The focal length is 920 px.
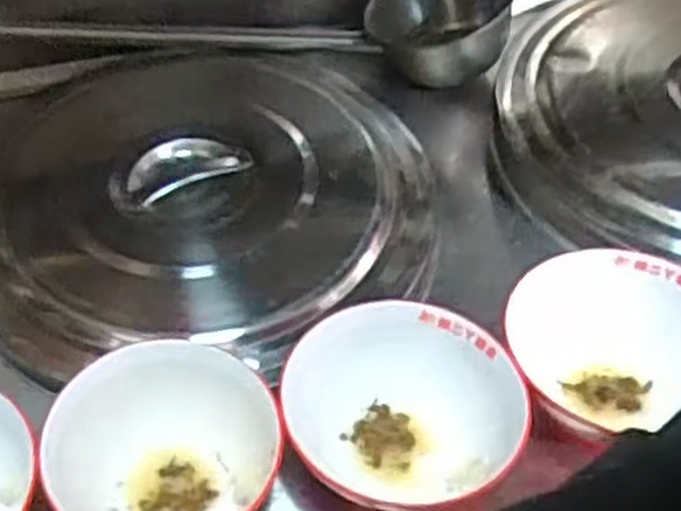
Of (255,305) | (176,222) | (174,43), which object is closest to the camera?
(255,305)

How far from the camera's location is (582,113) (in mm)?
963

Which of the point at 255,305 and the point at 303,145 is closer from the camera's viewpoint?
the point at 255,305

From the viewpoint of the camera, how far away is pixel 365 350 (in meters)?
0.736

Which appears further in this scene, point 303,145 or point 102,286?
point 303,145

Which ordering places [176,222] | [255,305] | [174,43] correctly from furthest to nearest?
[174,43], [176,222], [255,305]

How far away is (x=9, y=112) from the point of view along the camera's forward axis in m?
0.984

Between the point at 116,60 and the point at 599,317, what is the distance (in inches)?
22.06

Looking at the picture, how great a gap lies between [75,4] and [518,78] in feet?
1.646

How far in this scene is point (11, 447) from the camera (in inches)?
27.07

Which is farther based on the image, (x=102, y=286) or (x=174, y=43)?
(x=174, y=43)

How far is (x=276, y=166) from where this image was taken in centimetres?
89.0

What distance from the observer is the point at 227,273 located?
76.9 centimetres

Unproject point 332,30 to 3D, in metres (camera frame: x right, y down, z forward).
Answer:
(-0.010, -0.242, 0.995)

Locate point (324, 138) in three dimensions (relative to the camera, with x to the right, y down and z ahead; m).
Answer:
(-0.018, -0.121, 0.952)

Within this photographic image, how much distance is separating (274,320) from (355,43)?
0.355m

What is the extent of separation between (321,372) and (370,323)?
55 mm

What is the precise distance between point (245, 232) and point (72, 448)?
30.0 cm

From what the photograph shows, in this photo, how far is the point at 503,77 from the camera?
0.983 meters

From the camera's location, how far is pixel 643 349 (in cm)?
76.6

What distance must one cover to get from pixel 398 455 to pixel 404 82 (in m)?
0.418

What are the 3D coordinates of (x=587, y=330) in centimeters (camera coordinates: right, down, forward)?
(18.9, 5.8, 76.3)

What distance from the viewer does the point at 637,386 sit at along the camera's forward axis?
0.771 meters
